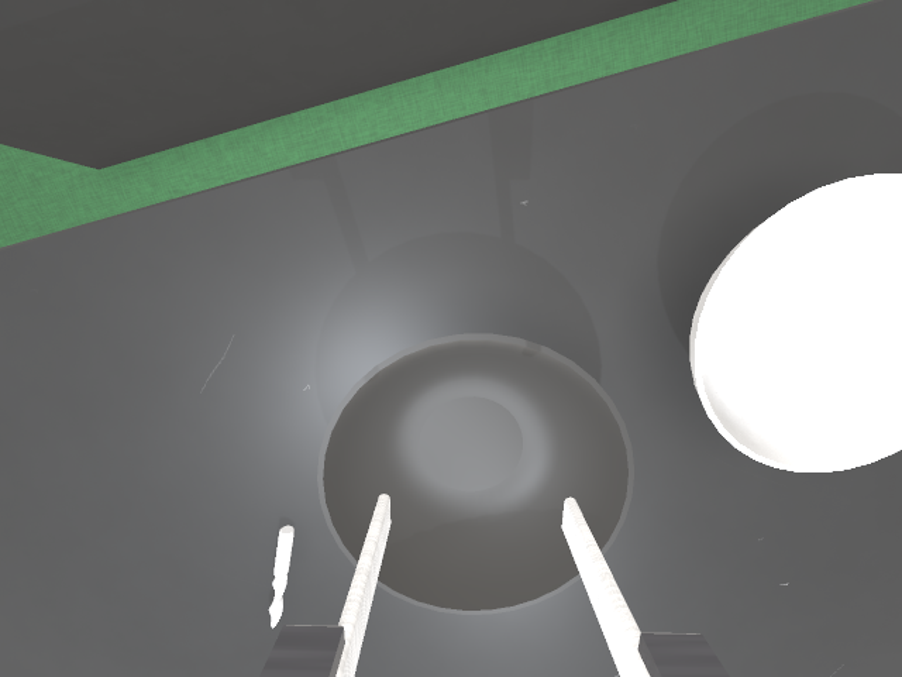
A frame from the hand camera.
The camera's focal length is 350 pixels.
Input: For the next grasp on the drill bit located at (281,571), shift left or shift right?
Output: Left.
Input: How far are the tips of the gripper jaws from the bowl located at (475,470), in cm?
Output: 8.9 cm.
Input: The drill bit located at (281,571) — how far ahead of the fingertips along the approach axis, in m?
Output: 0.074 m.
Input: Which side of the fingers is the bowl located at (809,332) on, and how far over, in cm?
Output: Right by 20.1 cm.
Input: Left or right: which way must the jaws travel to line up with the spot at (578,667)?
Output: Right.
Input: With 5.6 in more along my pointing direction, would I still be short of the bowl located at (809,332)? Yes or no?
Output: No.
